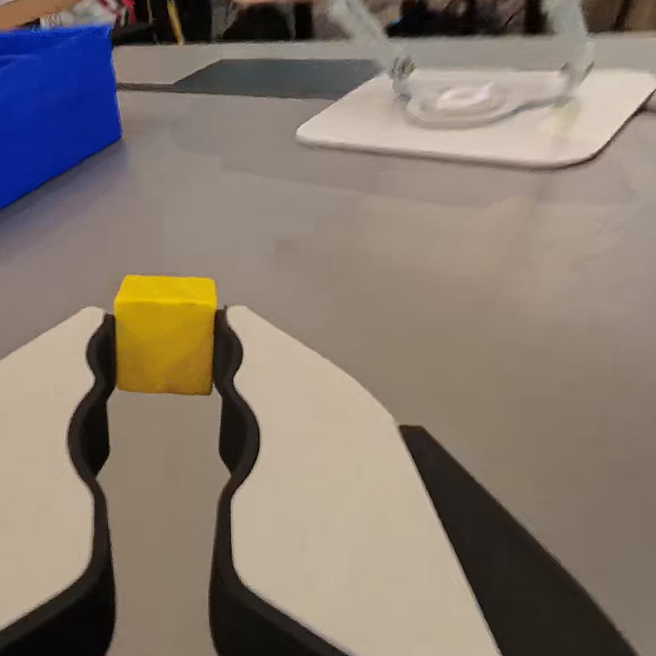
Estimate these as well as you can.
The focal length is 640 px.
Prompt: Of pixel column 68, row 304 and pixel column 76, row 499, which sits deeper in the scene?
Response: Pixel column 68, row 304

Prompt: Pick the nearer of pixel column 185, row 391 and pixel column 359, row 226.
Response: Pixel column 185, row 391

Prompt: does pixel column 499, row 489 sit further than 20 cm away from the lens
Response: Yes

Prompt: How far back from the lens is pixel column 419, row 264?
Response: 38.3 cm

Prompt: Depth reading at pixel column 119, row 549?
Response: 23.0 cm

